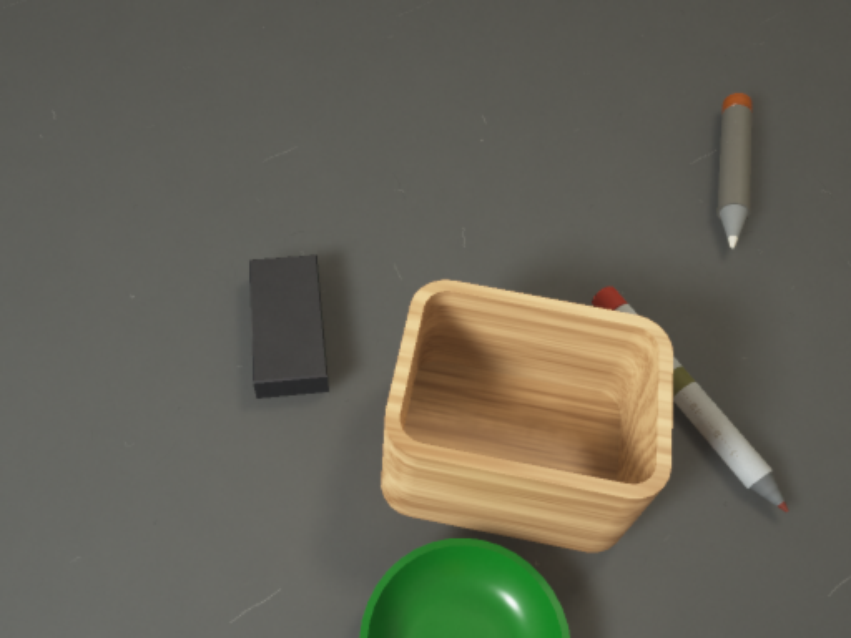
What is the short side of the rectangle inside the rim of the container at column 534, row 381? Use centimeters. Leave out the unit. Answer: 7
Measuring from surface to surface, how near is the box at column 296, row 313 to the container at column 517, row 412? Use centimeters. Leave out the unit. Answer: 3
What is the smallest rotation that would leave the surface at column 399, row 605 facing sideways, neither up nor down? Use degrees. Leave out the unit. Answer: 48
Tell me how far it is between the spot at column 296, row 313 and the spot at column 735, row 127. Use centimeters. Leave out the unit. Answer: 28
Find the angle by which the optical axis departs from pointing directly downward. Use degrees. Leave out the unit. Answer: 33
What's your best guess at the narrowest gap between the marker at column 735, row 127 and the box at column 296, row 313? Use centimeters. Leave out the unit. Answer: 22
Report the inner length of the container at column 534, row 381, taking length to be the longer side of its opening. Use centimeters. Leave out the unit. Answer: 10
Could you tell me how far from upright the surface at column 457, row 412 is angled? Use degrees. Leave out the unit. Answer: 90
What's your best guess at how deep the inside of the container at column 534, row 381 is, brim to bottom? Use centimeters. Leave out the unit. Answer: 6
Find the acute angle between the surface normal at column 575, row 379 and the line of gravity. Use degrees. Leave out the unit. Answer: 88
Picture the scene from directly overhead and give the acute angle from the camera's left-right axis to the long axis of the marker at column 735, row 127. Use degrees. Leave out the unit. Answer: 77
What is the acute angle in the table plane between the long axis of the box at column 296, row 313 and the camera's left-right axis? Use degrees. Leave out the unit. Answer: 82
